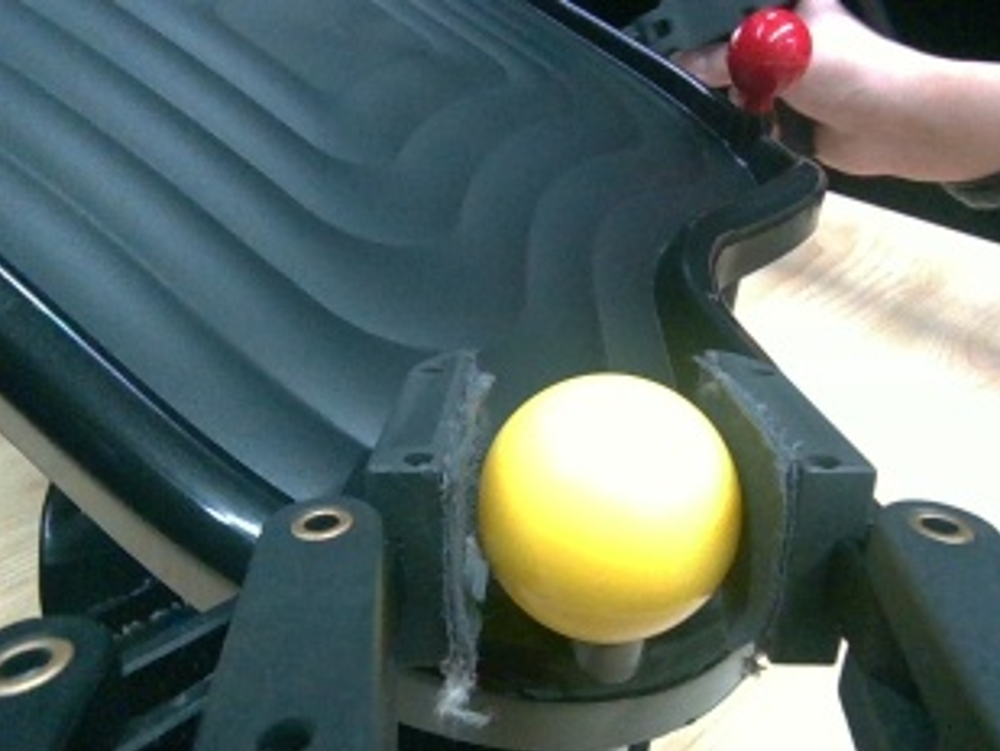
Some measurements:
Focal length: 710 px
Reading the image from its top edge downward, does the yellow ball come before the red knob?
No.

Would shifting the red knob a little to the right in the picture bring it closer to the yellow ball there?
No.

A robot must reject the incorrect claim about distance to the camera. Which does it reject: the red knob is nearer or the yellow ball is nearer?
The red knob is nearer.

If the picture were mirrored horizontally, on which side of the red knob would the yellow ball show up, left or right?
Right.

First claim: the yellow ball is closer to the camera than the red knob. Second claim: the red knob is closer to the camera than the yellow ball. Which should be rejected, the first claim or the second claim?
The second claim.

